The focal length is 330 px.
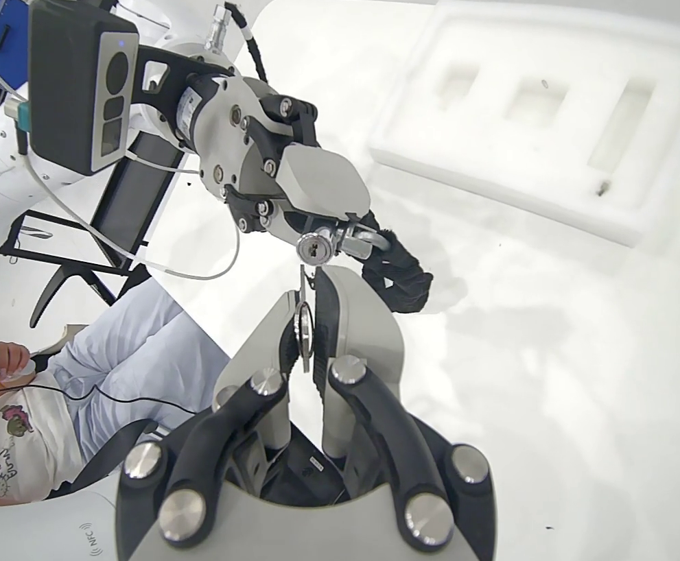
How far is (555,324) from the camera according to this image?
0.340m

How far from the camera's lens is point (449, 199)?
41.0cm

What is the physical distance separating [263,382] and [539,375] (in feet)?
1.138

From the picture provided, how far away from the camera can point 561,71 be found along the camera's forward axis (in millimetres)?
344

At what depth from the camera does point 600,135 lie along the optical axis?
1.062 feet

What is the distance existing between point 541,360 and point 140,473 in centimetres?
37.5

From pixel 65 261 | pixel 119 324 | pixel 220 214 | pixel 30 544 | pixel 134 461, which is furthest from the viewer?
pixel 65 261

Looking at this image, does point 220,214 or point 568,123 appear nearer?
point 568,123

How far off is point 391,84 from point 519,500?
534 millimetres

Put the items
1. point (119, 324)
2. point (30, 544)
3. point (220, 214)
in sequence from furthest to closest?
point (119, 324) → point (220, 214) → point (30, 544)

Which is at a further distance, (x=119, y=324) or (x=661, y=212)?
(x=119, y=324)

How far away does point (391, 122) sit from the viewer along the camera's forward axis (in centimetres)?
42.1

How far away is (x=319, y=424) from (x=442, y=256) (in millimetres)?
272

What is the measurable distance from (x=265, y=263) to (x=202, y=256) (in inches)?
5.97

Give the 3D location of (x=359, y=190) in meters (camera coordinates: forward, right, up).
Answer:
(0.193, 0.011, 0.053)

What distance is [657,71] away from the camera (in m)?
0.303

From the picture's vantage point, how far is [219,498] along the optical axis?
0.058 metres

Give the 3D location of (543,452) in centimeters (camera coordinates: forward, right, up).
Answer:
(32.4, 20.4, -17.3)

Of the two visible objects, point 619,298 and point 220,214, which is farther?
point 220,214

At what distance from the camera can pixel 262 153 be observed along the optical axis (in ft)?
0.598

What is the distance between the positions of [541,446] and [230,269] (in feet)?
1.613

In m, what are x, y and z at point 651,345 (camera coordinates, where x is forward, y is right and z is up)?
(0.301, 0.291, -0.060)

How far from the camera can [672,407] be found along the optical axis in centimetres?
28.6
